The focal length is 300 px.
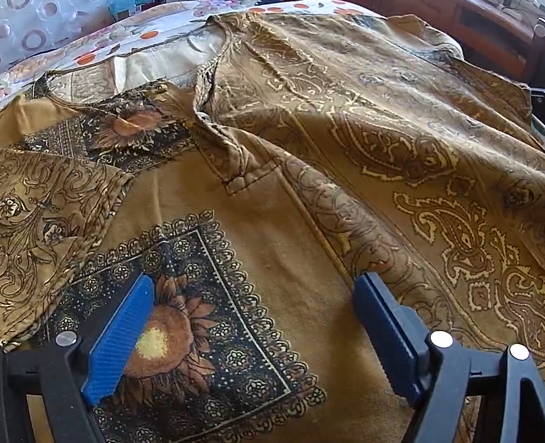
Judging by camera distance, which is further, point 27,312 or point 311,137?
point 311,137

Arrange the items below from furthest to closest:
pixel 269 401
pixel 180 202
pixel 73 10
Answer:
pixel 73 10, pixel 180 202, pixel 269 401

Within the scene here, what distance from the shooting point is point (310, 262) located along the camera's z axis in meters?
0.125

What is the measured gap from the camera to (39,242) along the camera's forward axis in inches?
4.68

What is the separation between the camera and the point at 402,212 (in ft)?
0.467

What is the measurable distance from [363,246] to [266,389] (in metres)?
0.071

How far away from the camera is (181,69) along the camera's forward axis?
0.680 feet

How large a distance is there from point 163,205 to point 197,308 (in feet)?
0.176

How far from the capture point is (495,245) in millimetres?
132

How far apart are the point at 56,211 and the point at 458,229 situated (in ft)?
0.697

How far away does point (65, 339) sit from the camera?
65 mm

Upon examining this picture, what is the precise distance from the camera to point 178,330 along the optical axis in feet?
0.348

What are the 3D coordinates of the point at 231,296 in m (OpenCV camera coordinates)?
(-0.016, 0.030, 0.116)

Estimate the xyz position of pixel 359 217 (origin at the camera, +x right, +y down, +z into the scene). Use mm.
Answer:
(40, -1, 135)

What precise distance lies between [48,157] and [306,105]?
0.164m

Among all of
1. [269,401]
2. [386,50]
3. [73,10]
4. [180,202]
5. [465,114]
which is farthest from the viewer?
[73,10]

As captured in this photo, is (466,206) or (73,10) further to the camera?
(73,10)

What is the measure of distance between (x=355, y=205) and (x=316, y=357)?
71mm

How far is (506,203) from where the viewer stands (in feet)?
0.453

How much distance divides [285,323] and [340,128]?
106 millimetres

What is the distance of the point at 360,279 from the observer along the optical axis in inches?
4.18

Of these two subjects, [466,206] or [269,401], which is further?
[466,206]

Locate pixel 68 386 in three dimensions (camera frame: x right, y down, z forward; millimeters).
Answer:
(-46, 40, 50)
